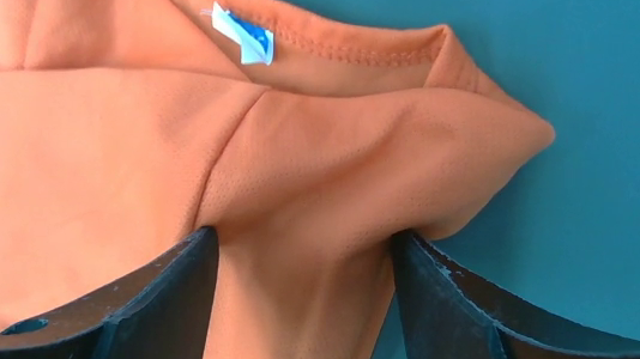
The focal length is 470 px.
Along the gripper's pointing direction, the collar tag at (242, 35) lies ahead of the fingertips by 53 millimeters.
To be in line with the shirt at (328, 169), the fingertips should slide 7 millimeters right.
Moving straight along its axis, the tool tip reaches the level of the shirt at (328, 169) after 7 millimeters.
